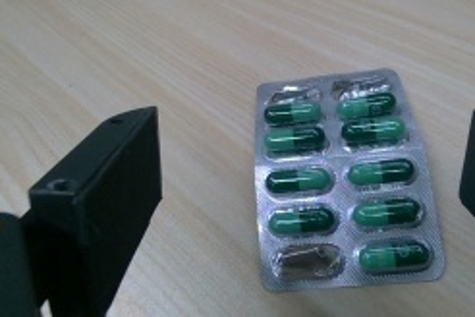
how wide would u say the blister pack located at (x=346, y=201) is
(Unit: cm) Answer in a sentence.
To grasp the blister pack located at (x=346, y=201), the gripper must open about 5.7 cm.
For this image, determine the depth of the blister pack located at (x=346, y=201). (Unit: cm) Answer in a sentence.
The blister pack located at (x=346, y=201) lies at roughly 13.6 cm from the camera.
